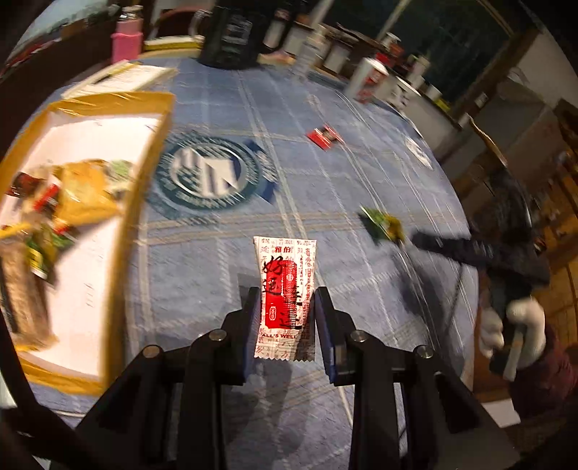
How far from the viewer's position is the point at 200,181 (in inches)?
8.32

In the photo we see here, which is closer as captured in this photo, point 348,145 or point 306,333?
point 306,333

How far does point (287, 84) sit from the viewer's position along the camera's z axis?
42.5cm

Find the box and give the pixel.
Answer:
[108, 105]

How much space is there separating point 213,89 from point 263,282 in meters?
0.369

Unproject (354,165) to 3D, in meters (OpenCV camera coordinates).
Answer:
(0.110, -0.120, 0.336)

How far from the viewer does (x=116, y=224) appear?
0.503 feet

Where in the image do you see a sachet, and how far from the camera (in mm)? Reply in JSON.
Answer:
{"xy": [285, 289], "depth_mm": 117}

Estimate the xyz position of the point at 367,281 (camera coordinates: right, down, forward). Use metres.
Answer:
(0.088, 0.047, 0.228)

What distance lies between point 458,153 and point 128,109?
133.2 cm

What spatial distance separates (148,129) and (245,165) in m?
0.139

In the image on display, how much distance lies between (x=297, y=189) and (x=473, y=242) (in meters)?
0.199

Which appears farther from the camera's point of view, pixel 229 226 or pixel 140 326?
pixel 229 226

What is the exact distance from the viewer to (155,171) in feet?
0.642

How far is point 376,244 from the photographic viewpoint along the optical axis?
0.262 metres

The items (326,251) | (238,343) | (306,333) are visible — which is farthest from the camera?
(326,251)

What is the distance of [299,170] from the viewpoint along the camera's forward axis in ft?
0.903

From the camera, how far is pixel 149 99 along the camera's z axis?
0.665 ft

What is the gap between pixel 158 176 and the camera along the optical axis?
0.639 ft
